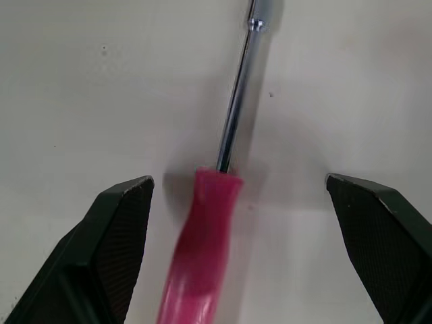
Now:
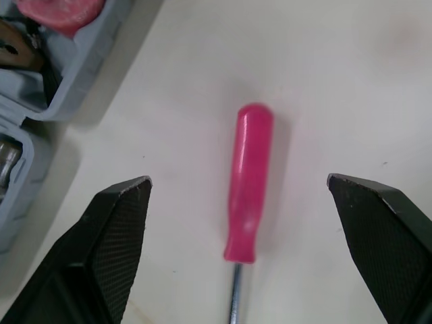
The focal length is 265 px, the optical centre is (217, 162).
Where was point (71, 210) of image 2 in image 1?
out of view
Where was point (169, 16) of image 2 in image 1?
out of view
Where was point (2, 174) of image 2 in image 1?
out of view
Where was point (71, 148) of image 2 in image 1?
out of view
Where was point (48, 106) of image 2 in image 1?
out of view
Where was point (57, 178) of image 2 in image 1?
out of view
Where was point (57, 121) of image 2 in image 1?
out of view
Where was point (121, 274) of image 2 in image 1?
on the gripper
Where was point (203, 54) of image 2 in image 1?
out of view
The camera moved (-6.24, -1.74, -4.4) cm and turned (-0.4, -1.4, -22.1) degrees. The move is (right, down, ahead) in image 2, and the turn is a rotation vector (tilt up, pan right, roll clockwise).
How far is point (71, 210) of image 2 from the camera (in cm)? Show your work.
Match in image 1: out of view, so can't triangulate
Depth ≈ 16.2 cm
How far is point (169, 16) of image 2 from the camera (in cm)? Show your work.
Match in image 1: out of view, so can't triangulate
Depth ≈ 15.9 cm
